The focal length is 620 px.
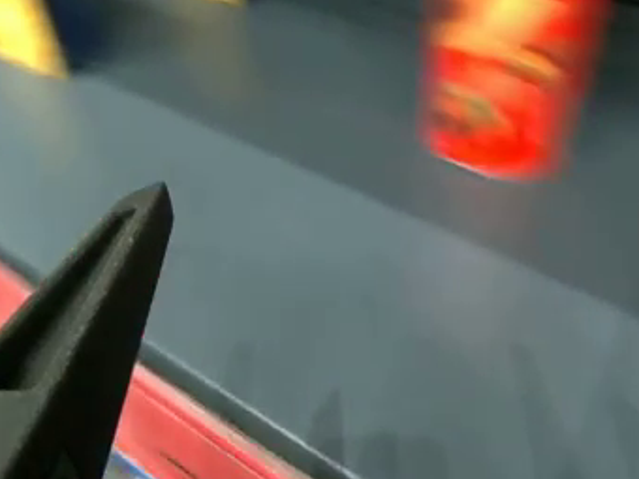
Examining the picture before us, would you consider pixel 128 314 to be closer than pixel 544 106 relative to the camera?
Yes

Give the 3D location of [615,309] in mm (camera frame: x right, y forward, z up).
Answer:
(130, 260, -31)

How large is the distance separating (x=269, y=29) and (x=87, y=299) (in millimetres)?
413

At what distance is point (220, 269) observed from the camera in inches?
11.62

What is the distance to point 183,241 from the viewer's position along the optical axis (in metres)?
0.31

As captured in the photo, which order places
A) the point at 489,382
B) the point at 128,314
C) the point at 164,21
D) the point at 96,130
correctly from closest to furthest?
the point at 128,314
the point at 489,382
the point at 96,130
the point at 164,21

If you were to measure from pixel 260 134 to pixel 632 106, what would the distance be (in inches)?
9.20

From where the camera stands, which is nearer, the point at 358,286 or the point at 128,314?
the point at 128,314

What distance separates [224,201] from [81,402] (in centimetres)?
25.1

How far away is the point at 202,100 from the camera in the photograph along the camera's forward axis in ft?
1.33

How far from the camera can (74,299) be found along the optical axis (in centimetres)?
9.4

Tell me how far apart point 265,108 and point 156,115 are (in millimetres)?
69

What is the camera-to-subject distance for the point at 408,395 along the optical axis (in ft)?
0.78

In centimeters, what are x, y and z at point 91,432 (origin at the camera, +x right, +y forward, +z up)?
(-3.1, 8.7, -2.7)

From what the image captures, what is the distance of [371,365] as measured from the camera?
0.820ft

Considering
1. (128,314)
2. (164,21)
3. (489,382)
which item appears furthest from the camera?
(164,21)

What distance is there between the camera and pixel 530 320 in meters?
0.26

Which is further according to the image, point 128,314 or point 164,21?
point 164,21

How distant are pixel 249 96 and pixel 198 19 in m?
0.12

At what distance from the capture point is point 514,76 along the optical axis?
0.29 metres

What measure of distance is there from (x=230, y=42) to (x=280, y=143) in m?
0.13

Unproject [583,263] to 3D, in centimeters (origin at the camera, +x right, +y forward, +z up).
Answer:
(12.4, 28.0, -1.2)

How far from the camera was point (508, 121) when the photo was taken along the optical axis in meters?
0.31
